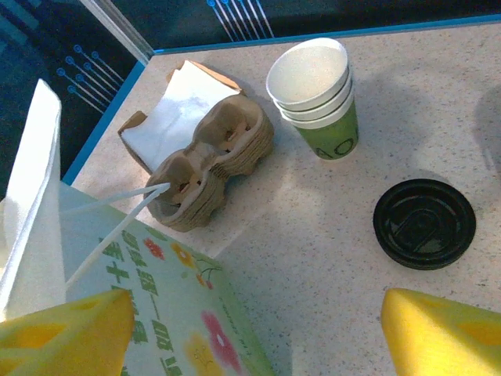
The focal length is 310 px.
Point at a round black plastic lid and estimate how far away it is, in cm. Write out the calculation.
Pixel: (424, 223)
Edges: (390, 257), (456, 190)
Size in pixels = √((456 − 390)² + (257 − 190)²) = 94 px
True size ≈ 9.1 cm
Depth = focal length × true size ÷ size in pixels = 310 × 9.1 ÷ 94 = 30.0 cm
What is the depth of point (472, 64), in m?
0.393
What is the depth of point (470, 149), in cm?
34.8
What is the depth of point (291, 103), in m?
0.311
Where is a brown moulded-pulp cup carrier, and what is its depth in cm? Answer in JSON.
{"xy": [212, 160], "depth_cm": 42.6}
